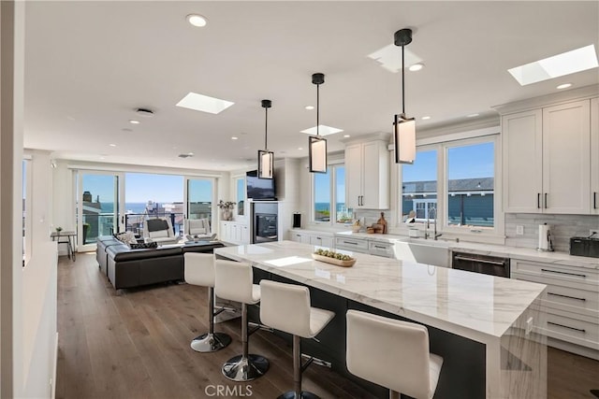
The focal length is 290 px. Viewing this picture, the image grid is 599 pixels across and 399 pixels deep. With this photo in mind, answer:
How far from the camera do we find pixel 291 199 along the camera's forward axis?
7621 millimetres

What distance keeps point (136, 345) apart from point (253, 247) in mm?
1563

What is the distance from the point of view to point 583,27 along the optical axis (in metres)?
1.95

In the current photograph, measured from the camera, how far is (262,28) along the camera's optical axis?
1.96 metres

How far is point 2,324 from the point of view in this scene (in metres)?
0.51

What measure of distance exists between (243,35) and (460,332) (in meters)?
2.21

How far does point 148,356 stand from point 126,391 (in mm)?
510

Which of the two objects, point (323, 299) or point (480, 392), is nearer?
point (480, 392)

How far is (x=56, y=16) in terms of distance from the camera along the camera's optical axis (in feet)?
5.96

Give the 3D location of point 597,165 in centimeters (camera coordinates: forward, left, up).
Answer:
(296, -301, 34)

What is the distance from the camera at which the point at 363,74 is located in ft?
8.73

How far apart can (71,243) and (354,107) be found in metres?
8.65

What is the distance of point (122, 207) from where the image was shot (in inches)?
350

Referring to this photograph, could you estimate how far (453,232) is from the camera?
177 inches

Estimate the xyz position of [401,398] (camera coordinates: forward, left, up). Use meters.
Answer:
(2.03, -0.71, -1.38)

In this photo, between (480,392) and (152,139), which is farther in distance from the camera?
(152,139)

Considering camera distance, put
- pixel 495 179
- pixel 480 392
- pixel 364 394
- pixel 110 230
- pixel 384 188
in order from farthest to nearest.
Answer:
1. pixel 110 230
2. pixel 384 188
3. pixel 495 179
4. pixel 364 394
5. pixel 480 392

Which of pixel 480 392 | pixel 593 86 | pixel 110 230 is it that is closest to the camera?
pixel 480 392

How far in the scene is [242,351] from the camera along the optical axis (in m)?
2.77

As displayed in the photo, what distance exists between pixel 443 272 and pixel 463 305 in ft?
2.61

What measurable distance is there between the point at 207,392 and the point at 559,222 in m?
4.15

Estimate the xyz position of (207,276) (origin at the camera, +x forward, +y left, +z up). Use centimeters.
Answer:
(295, 93, -77)

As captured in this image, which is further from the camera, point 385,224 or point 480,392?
point 385,224
